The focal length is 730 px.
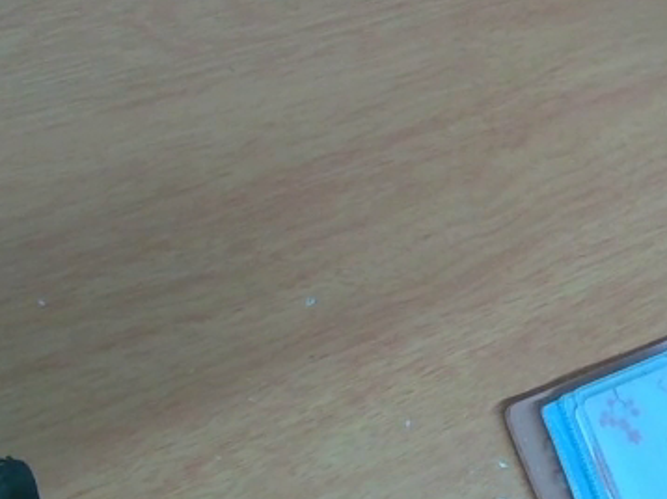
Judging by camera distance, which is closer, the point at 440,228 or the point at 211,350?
the point at 211,350

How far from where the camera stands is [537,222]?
0.315 m

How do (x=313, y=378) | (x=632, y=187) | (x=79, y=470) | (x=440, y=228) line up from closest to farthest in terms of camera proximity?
(x=79, y=470), (x=313, y=378), (x=440, y=228), (x=632, y=187)

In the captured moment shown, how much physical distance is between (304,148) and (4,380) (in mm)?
144

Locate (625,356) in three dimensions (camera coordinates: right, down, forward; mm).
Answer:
(124, 45, 302)

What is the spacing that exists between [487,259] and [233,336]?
0.360ft

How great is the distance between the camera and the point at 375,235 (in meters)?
0.302

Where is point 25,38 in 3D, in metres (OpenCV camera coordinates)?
(-0.126, -0.087, 0.304)

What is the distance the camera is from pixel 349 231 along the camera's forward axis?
0.986 ft

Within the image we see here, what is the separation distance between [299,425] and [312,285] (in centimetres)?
5.4

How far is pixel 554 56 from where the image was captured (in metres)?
0.343

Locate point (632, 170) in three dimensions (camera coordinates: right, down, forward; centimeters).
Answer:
(13.9, -3.7, 33.0)

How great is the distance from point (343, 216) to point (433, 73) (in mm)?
83

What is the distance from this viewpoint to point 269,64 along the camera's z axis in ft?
1.042

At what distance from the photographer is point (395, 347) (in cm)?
28.9

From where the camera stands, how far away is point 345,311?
0.290 m

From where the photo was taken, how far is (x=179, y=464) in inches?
10.41

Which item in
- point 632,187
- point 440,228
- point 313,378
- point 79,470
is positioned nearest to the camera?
point 79,470

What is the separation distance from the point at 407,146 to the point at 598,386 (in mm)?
128

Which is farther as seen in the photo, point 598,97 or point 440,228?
point 598,97

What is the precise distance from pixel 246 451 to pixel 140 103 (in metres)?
0.146

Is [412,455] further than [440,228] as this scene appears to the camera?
No

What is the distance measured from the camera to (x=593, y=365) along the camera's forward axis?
0.982ft
